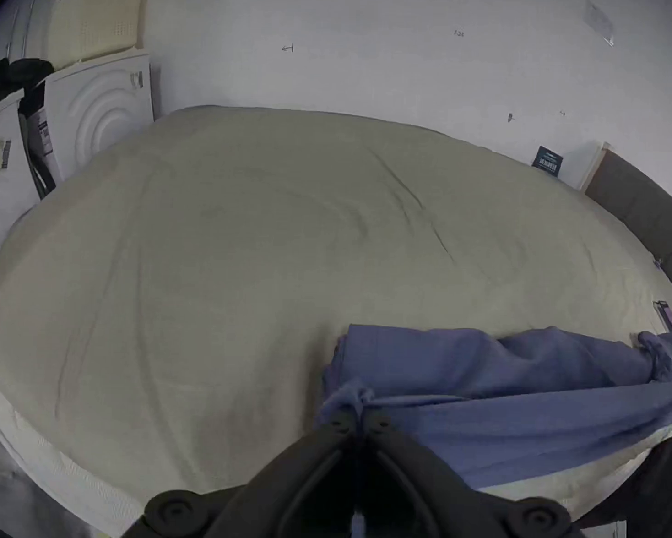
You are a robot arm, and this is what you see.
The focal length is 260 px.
depth order point x=555, y=117 vs point x=368, y=196 - farther = Point x=555, y=117.
point x=493, y=422 camera range = 11.6 cm.
estimated depth of point x=346, y=111 = 97.2 cm.
farther object (point x=437, y=133 | point x=522, y=451) = Point x=437, y=133.
measured distance point x=346, y=111 to point x=522, y=451 = 116.8 cm.
point x=422, y=311 distance to camera = 22.3 cm.
